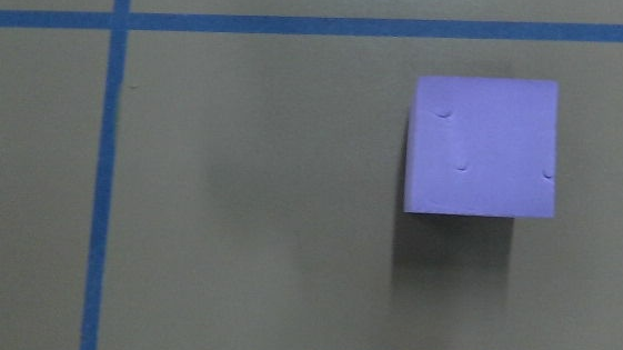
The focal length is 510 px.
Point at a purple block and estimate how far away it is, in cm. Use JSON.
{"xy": [482, 132], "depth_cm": 22.2}
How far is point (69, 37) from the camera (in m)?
0.294
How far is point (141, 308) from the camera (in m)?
0.284
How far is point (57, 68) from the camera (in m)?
0.293
